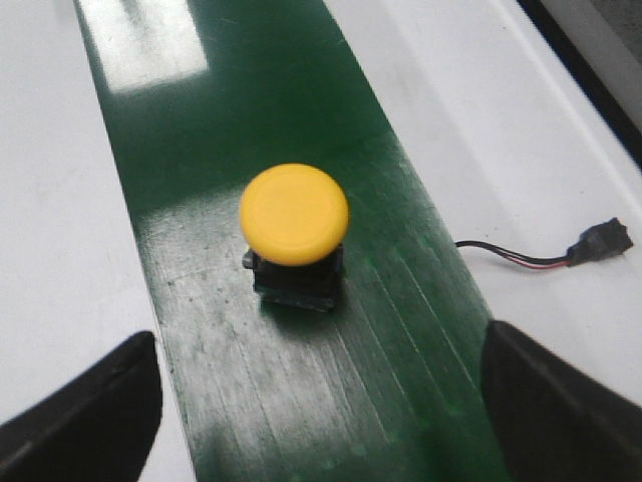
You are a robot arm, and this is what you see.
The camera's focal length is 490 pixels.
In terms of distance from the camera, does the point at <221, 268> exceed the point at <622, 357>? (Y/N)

N

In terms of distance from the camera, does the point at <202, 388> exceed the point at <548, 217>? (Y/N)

N

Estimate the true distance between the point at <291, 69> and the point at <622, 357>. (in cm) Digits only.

25.4

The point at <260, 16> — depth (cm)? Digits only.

30.0

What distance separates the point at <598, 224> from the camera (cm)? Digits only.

32.4

